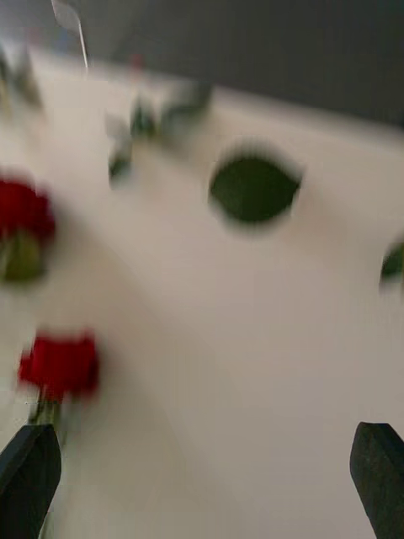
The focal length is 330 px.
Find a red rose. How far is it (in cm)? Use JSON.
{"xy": [56, 369], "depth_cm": 33.0}
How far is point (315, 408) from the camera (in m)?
0.323
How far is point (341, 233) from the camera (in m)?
0.340
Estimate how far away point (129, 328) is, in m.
0.378
